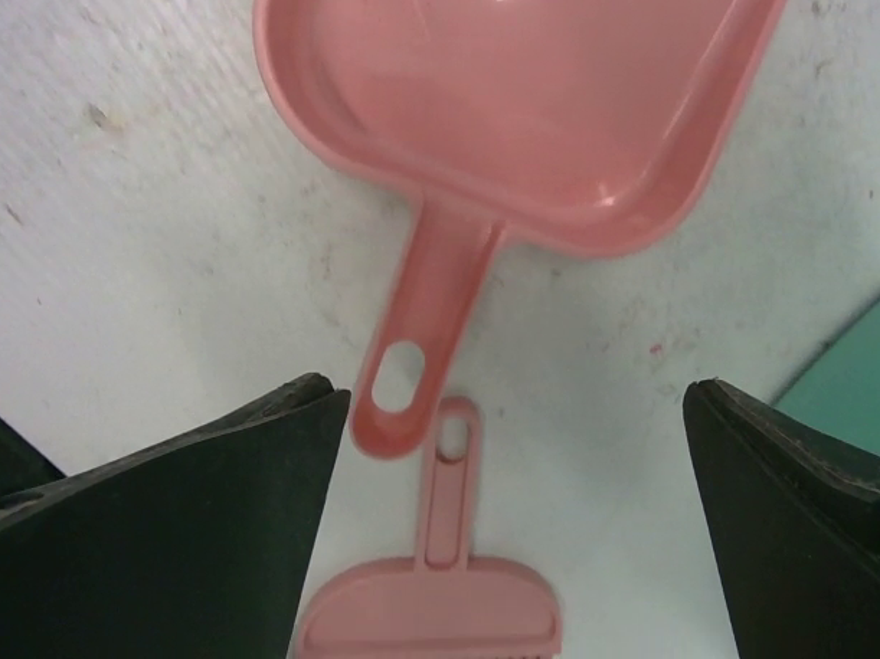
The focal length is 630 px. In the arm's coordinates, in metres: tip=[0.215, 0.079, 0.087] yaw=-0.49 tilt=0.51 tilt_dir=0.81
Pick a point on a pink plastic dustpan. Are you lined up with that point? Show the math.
Pink plastic dustpan: at (437, 605)
Spot straight below the gripper: (480, 277)
Error right in the image ~ -0.023 m
Error up in the image ~ -0.150 m
Image right, in the arm's axes = (cos(yaw), sin(yaw)) = (cos(-0.49), sin(-0.49)) = (0.882, -0.471)
Image up, in the arm's axes = (-sin(yaw), cos(yaw)) = (0.471, 0.882)
Move = error right * image right + error up * image up = -0.023 * (0.882, -0.471) + (-0.150) * (0.471, 0.882) = (-0.091, -0.121) m
Goal = tip + move = (0.215, 0.079) + (-0.091, -0.121) = (0.124, -0.042) m
Distance to move = sqrt((-0.091)**2 + (-0.121)**2) = 0.151 m
Lined up (within 0.02 m)? 0.151 >= 0.02, so no
